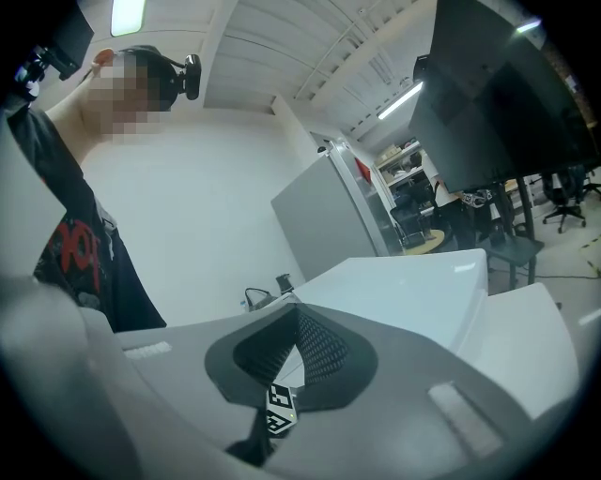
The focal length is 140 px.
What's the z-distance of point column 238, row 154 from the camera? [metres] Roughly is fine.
The depth of point column 238, row 154 is 1.06 metres.
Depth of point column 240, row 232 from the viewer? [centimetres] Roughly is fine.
The z-distance from the camera to point column 240, row 232 is 90 centimetres.
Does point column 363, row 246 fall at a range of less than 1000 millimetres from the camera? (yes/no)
yes
